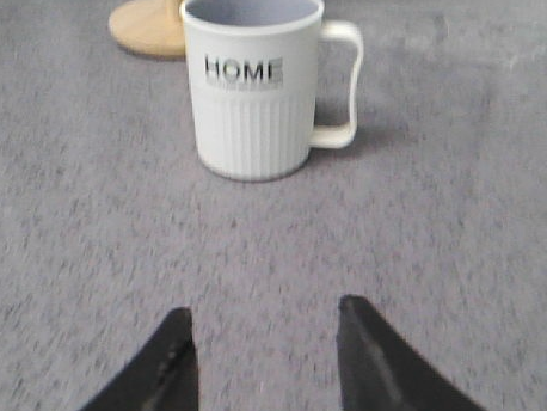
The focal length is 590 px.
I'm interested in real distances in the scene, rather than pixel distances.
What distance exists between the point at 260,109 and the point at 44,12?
14.92 inches

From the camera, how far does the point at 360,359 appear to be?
0.309ft

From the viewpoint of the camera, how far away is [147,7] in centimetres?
57.5

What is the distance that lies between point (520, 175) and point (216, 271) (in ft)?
0.68

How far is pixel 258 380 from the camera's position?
9.93 inches

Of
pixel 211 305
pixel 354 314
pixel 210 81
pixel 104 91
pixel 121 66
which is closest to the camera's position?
pixel 354 314

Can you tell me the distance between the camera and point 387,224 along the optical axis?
13.30 inches

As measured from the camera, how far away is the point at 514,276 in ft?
1.00

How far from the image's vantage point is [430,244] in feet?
1.06

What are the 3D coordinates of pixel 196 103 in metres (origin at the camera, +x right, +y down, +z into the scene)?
(-0.047, -0.062, 0.354)

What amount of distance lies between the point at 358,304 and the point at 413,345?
0.554ft

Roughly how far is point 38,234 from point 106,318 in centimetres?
7.8

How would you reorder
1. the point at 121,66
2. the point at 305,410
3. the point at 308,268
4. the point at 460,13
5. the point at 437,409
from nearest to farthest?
the point at 437,409 → the point at 305,410 → the point at 308,268 → the point at 121,66 → the point at 460,13

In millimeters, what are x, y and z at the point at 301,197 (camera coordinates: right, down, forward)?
(17, -5, 357)

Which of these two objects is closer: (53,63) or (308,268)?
(308,268)

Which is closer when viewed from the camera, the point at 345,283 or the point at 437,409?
the point at 437,409

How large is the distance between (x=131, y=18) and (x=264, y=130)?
279 millimetres

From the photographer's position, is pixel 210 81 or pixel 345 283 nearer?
pixel 345 283

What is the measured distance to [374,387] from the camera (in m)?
0.09

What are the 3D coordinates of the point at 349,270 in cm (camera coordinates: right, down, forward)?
(3.9, 3.3, 30.6)

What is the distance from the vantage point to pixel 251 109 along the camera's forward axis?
33.5cm

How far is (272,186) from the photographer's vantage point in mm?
366

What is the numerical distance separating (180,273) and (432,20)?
0.42 m
